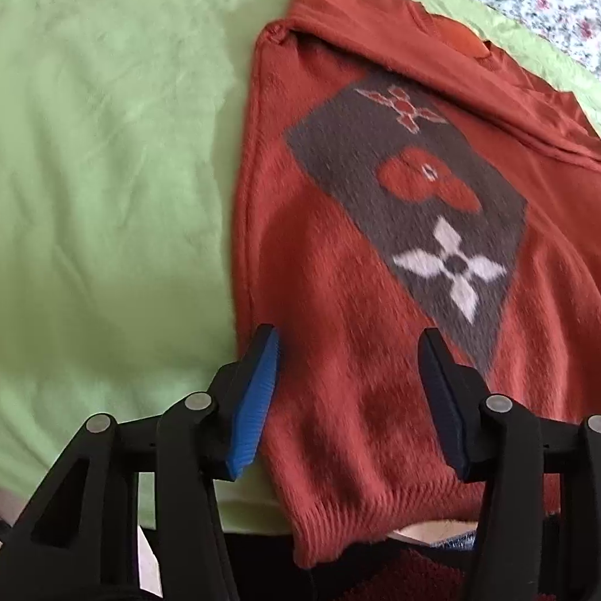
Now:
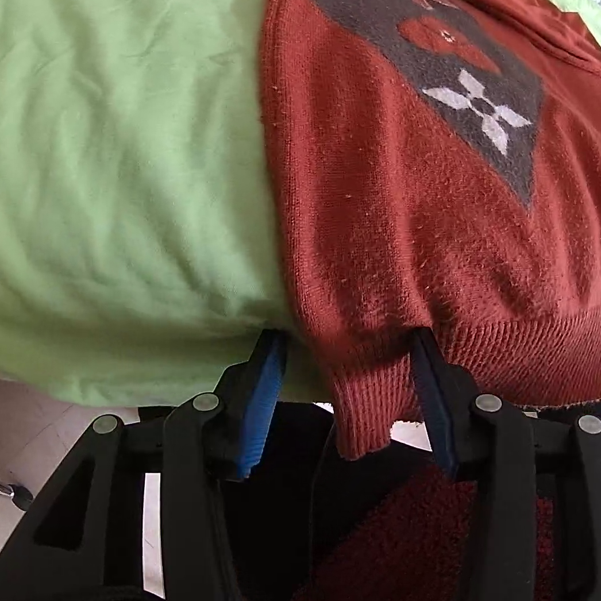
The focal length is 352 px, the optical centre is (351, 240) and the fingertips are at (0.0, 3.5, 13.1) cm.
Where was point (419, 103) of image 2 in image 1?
[388, 280]
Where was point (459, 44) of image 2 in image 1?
[441, 180]
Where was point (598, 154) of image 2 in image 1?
[575, 286]
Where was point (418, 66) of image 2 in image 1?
[393, 227]
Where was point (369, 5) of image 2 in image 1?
[350, 144]
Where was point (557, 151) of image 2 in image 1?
[530, 298]
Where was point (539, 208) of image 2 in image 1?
[499, 371]
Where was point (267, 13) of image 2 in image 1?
[241, 174]
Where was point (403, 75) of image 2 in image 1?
[374, 247]
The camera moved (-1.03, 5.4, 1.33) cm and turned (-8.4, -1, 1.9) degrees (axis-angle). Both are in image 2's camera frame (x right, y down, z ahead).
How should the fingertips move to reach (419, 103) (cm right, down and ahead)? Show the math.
In image 1: (388, 280)
Lens distortion: too large to triangulate
Depth ≈ 14.2 cm
Right of the camera ≈ 2.9 cm
Down from the camera ≈ -6.0 cm
Offset = (right, down, depth) − fingertips = (2.9, -6.0, 14.2) − (0.0, 3.5, 13.1) = (2.9, -9.5, 1.1) cm
Would closing now pinch that exact spot? no
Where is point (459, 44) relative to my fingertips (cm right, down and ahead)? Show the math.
In image 1: (441, 180)
Lens distortion: too large to triangulate
Depth ≈ 18.8 cm
Right of the camera ≈ 6.7 cm
Down from the camera ≈ -12.3 cm
Offset = (right, down, depth) − fingertips = (6.7, -12.3, 18.8) − (0.0, 3.5, 13.1) = (6.7, -15.8, 5.7) cm
Would closing now pinch that exact spot? no
